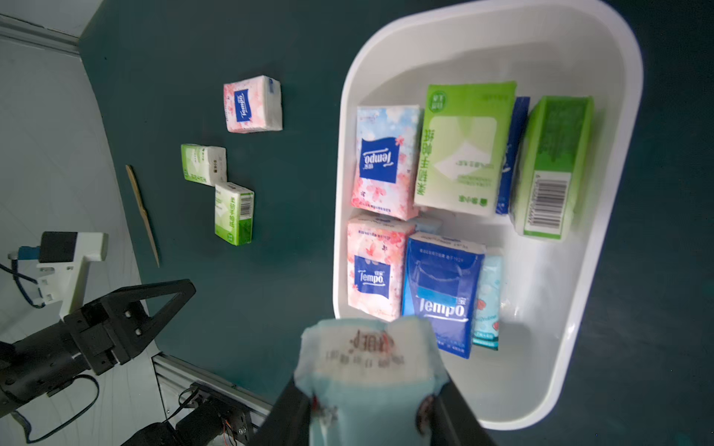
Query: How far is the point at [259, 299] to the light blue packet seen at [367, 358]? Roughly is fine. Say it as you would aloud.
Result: thirty-six centimetres
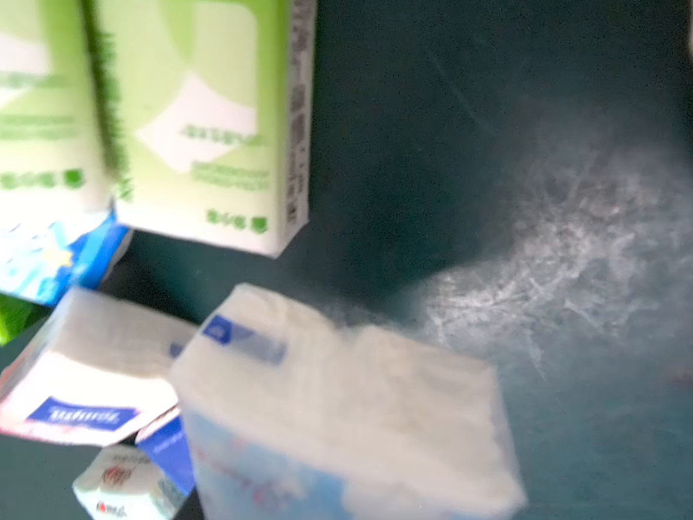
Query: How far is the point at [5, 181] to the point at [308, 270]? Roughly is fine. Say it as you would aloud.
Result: nine centimetres
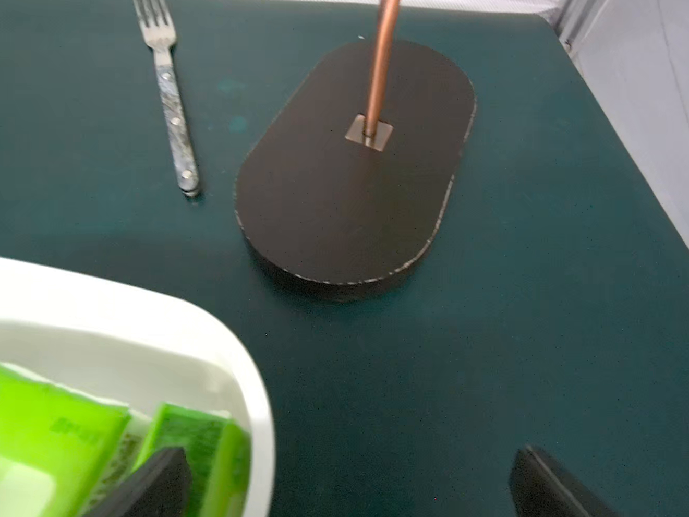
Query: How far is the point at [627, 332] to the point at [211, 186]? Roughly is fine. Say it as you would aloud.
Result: twenty-seven centimetres
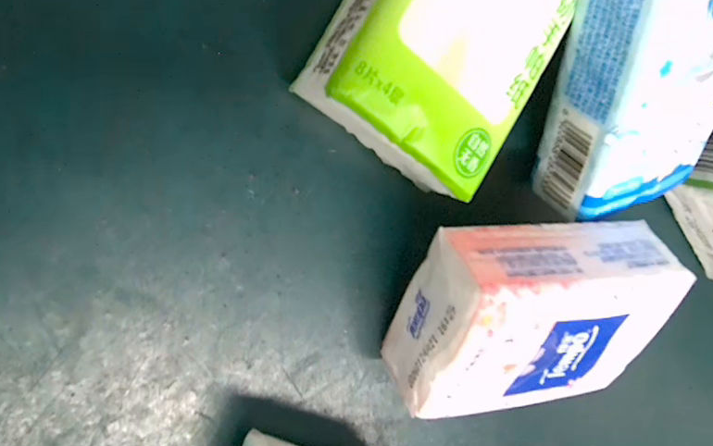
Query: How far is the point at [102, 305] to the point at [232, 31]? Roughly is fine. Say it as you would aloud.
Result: seven centimetres
